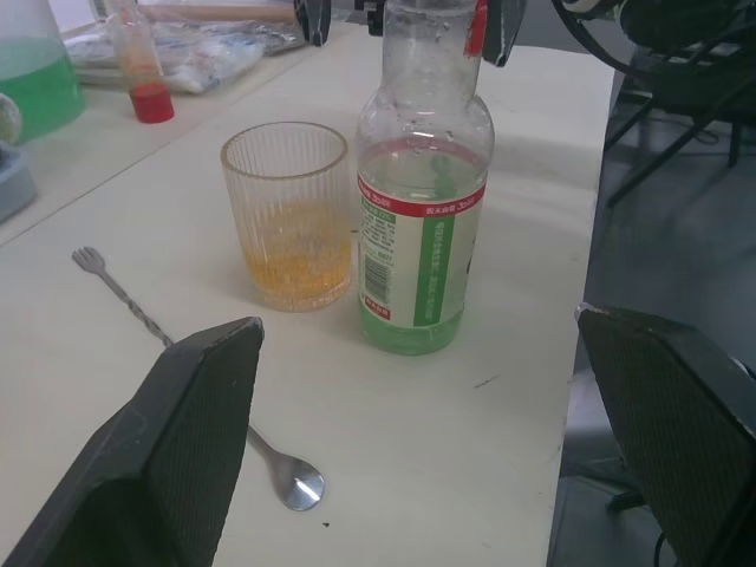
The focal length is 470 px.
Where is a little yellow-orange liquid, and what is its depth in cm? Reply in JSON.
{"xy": [298, 254], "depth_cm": 26.3}
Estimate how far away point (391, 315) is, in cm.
24.3
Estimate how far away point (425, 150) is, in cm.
18.9
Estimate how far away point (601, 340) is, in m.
0.09
